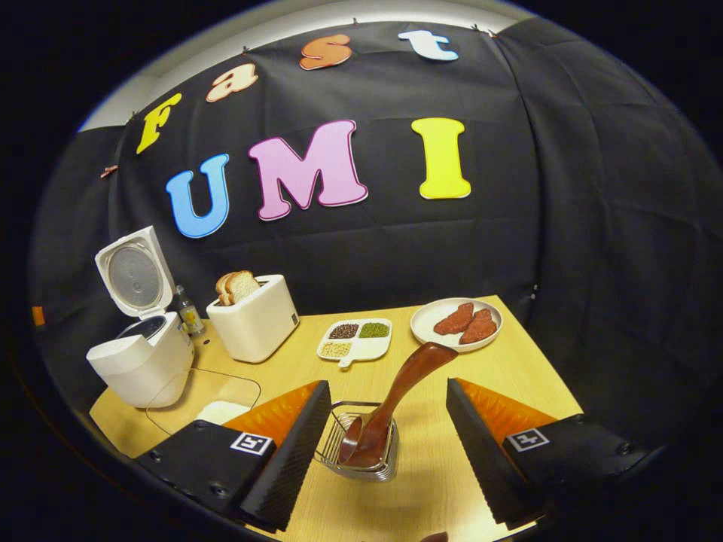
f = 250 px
(1) For this image, determine the depth of pixel [385, 287]. (Unit: cm) Answer in a sentence.
Solution: The depth is 74 centimeters.
(2) How far away from the viewer does pixel [269, 443] sit? (Unit: cm) Tell me briefly.
Solution: 6 centimeters.
(3) Say the depth of pixel [368, 138]. (Unit: cm) Tell me briefly.
Solution: 61 centimeters or so.
(4) Of pixel [445, 457] and pixel [327, 233], which is a longer way from the camera? Answer in a sentence.
Solution: Pixel [327, 233] lies farther out.
(5) Compare the depth of pixel [256, 126] and pixel [255, 397]. Which is farther? Answer in a sentence.
Solution: I think pixel [256, 126].
